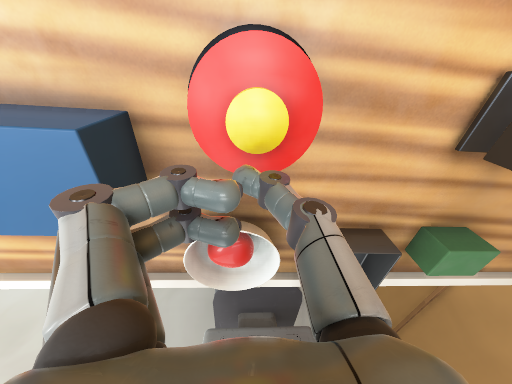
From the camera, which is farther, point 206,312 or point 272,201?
point 206,312

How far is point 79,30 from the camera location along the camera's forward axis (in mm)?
175

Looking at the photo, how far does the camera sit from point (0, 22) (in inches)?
6.70

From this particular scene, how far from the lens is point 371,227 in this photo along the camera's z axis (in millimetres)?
337

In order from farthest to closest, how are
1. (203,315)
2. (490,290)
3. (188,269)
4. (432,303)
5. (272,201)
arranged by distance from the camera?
(203,315)
(432,303)
(490,290)
(188,269)
(272,201)

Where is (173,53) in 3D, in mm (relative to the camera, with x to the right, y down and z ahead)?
(-82, -138, 188)

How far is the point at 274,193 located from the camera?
0.328 feet

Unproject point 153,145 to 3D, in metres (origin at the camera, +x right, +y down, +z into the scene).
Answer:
(-0.129, -0.059, 0.238)

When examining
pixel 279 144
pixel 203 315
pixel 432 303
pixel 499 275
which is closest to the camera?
pixel 279 144

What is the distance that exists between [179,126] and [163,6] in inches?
4.14

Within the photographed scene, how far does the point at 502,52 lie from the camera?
0.200 m

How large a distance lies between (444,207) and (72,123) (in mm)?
507

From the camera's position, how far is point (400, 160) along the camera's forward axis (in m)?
0.265

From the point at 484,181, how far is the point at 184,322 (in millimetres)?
1674

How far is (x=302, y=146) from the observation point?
0.480ft

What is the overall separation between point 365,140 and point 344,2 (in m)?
0.144

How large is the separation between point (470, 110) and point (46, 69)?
47.8cm

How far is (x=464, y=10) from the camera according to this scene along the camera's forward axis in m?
0.180

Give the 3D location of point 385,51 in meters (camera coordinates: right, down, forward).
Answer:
(0.134, -0.145, 0.195)

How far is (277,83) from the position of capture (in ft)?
0.385

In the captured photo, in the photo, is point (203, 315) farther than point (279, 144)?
Yes

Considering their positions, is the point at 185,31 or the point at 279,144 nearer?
the point at 279,144

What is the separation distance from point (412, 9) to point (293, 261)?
1.243 feet
